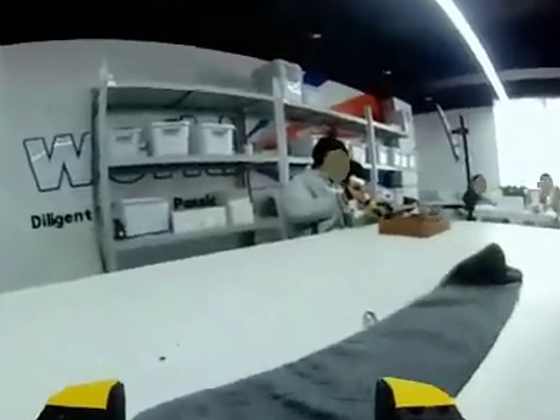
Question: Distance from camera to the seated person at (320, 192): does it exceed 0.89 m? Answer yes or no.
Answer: Yes.

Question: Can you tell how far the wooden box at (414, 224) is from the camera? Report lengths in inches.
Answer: 48

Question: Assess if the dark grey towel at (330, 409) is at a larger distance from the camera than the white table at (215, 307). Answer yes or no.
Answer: No.

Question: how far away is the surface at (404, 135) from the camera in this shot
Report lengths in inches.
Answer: 175

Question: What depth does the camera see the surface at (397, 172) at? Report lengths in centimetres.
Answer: 487

